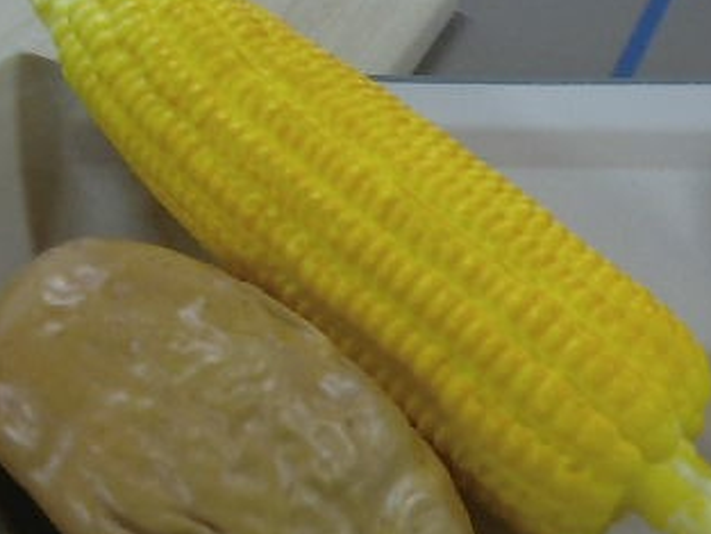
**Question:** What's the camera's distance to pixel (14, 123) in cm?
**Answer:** 23.9 cm

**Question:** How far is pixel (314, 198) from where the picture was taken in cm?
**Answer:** 20.3 cm

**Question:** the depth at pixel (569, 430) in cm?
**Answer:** 17.8 cm

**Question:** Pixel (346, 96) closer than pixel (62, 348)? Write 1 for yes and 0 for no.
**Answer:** 0

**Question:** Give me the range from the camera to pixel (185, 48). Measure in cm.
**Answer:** 22.0 cm

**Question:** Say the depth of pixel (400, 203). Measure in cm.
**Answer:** 19.8 cm

